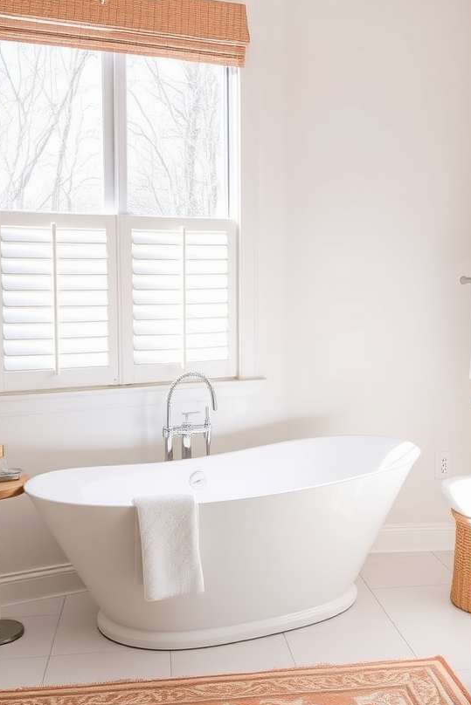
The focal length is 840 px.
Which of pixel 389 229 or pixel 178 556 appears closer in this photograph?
pixel 178 556

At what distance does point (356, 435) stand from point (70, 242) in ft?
4.79

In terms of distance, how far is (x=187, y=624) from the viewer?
2939mm

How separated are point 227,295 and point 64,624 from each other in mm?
1518

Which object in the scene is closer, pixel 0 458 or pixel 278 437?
pixel 0 458

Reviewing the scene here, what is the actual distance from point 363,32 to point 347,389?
161 cm

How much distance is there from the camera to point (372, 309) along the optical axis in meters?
3.93

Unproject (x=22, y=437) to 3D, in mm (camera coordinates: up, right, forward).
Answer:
(-344, -850, 3398)

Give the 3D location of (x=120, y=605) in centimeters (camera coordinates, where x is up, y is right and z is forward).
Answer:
(-89, -40, 293)

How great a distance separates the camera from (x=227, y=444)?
3758 millimetres

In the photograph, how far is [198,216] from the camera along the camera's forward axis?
146 inches

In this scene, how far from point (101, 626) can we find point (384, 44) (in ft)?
9.12

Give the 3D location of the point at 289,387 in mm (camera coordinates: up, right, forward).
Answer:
(-166, 251, 3874)

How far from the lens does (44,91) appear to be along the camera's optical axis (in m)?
3.44

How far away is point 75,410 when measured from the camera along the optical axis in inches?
137

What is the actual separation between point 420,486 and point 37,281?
202 cm

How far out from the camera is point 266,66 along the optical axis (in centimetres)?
374

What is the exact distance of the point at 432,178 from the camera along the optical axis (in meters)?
3.94

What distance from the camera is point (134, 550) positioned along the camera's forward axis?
2.77 meters

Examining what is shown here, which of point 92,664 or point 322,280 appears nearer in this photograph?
point 92,664

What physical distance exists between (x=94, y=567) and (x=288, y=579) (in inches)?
27.2
